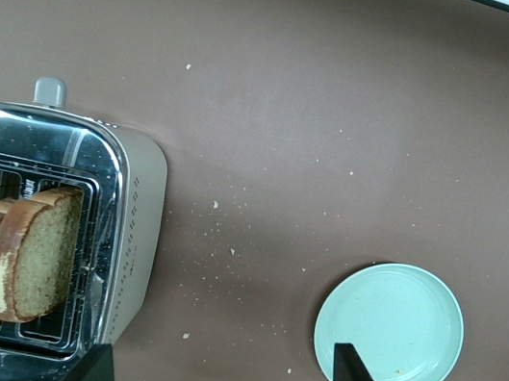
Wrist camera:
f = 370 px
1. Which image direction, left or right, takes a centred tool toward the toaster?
left
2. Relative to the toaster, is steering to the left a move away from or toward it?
toward
